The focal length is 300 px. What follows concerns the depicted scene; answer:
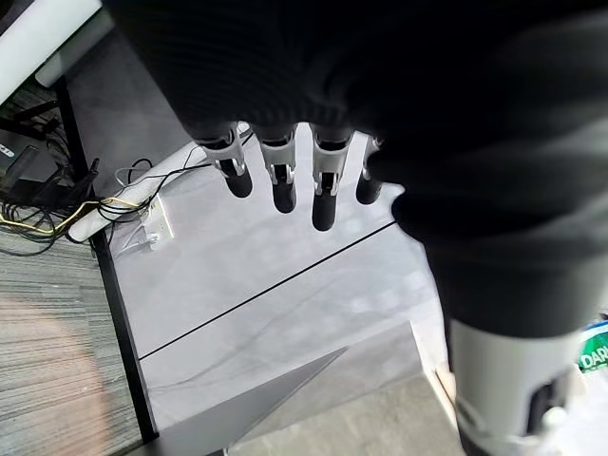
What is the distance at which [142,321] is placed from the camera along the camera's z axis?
0.81 meters

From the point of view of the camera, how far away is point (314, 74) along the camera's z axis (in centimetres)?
5.9

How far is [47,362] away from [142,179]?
18.36 inches

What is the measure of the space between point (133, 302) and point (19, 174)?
39.7 cm

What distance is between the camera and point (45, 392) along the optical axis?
0.60 metres

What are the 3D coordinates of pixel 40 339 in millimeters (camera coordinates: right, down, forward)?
(-578, 203, 635)

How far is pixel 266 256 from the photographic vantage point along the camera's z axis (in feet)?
2.42

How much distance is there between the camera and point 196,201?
812 mm

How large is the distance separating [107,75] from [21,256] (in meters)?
0.62

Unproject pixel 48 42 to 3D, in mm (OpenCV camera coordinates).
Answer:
(-386, -299, 434)

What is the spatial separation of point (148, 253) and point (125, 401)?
375mm

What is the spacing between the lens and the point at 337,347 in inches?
26.06

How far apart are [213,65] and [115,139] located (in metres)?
1.05

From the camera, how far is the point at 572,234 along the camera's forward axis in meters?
0.05

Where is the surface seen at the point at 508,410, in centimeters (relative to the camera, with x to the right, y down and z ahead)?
(4.6, 3.9, 7.0)

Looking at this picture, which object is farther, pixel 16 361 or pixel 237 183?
pixel 16 361

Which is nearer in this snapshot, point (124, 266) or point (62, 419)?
point (62, 419)

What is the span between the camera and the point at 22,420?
0.55 m

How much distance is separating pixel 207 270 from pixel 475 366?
0.77m

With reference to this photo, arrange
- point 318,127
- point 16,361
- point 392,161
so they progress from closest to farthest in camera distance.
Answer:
point 392,161
point 318,127
point 16,361

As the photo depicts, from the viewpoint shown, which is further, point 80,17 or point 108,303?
point 108,303

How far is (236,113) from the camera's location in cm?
7.9

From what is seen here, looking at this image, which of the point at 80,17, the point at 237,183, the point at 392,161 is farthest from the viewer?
the point at 80,17
